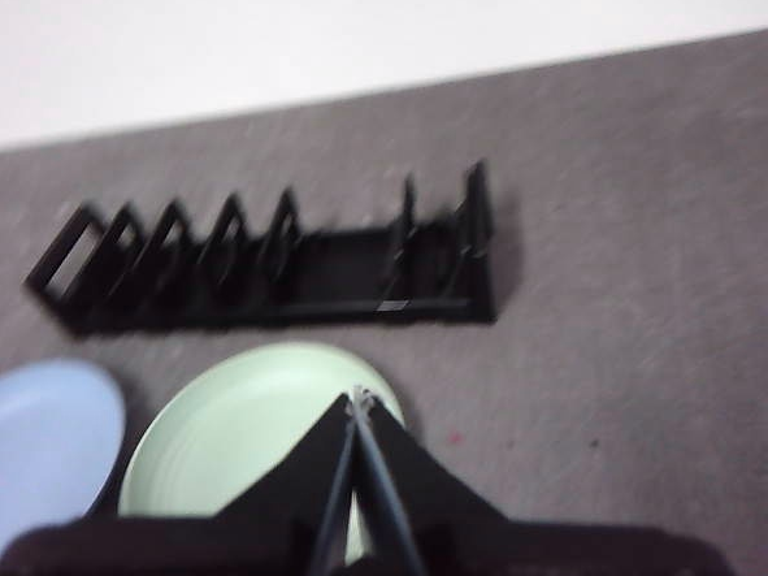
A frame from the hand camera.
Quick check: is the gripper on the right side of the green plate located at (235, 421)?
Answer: yes
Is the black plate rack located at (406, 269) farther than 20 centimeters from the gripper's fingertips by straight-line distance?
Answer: yes
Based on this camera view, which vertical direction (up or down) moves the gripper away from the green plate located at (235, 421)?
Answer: up
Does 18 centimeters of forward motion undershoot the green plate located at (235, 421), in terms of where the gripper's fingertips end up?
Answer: yes
